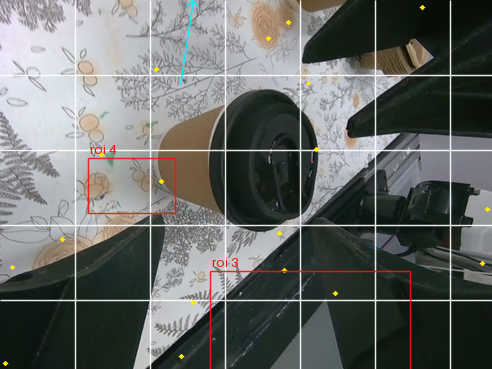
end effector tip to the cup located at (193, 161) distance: 54 mm
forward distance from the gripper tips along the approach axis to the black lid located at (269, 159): 40 mm
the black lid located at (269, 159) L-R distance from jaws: Right by 18 mm
